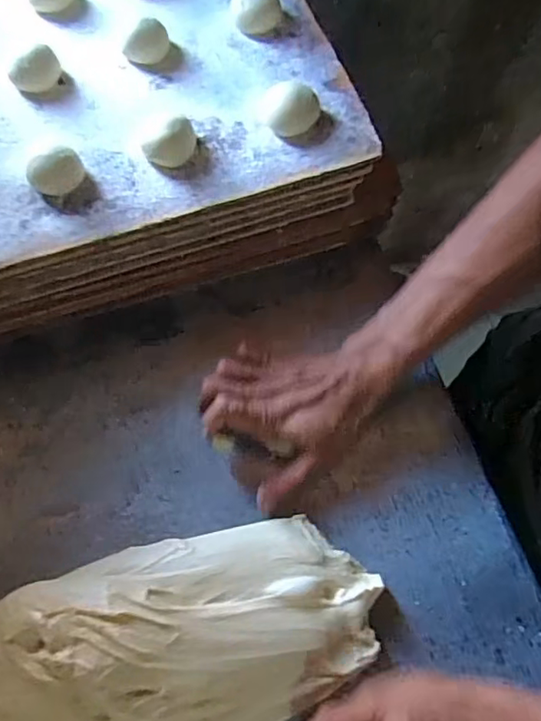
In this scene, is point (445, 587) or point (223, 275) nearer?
point (445, 587)

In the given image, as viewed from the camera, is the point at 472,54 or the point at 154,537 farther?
the point at 472,54

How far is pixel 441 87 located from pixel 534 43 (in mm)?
179

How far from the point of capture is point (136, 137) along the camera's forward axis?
463mm

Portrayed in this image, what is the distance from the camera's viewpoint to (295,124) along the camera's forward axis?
0.465 m

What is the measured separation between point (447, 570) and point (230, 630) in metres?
0.171

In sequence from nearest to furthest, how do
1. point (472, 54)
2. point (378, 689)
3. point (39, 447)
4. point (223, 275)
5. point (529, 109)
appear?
point (378, 689) < point (39, 447) < point (223, 275) < point (472, 54) < point (529, 109)

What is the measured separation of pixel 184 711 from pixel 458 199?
1.302m

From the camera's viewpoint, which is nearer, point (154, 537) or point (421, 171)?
point (154, 537)

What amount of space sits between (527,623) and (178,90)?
505 mm

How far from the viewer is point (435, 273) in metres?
0.433

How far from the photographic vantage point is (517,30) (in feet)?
3.423

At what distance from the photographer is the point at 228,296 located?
1.758 feet

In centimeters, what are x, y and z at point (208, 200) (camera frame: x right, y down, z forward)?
(-4.9, -12.4, 44.4)

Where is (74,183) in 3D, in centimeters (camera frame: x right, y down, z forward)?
(-15.4, -13.8, 44.2)

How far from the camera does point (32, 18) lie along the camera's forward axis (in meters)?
0.517

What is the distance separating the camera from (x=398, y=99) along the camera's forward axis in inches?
43.63

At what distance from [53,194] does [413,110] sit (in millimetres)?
918

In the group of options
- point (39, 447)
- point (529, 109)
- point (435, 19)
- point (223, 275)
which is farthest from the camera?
point (529, 109)

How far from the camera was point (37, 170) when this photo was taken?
17.02 inches

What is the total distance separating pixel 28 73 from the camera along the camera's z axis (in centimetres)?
47.6

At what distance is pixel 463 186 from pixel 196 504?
1.188 m

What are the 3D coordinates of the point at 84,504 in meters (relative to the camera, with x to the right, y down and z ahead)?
(-0.151, 0.116, 0.459)
